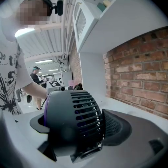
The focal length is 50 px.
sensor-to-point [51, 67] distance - 363.4cm
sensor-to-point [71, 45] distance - 195.2cm
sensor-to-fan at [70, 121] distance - 6.1cm
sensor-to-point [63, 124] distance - 5.4cm
